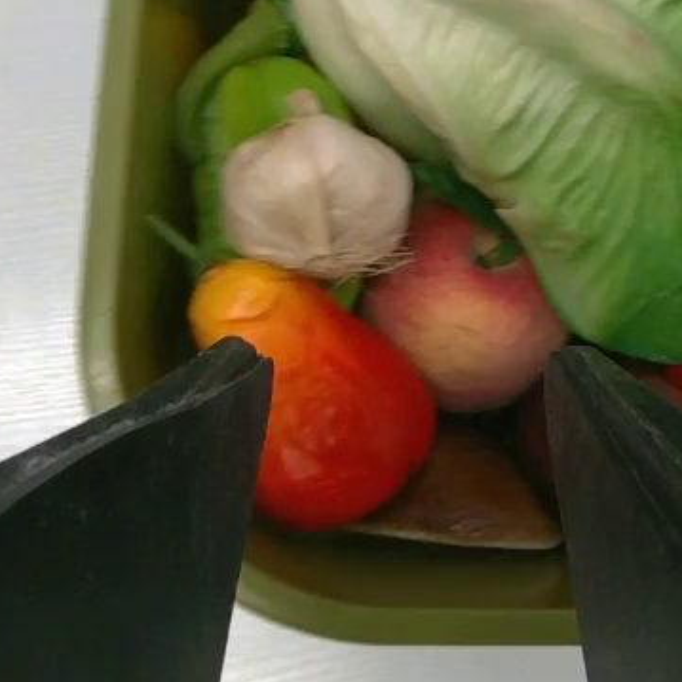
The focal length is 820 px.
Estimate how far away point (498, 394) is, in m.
0.247
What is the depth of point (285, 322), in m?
0.204
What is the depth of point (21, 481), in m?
0.081
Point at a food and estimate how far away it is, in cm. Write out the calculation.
Pixel: (354, 409)
Edges: (275, 268), (366, 512)
Apparent size = sqrt((366 - 275)^2 + (512 - 268)^2) = 260 px
True size ≈ 6.6 cm
Distance from the camera = focal length * true size / apparent size = 820 * 6.6 / 260 = 20.8 cm
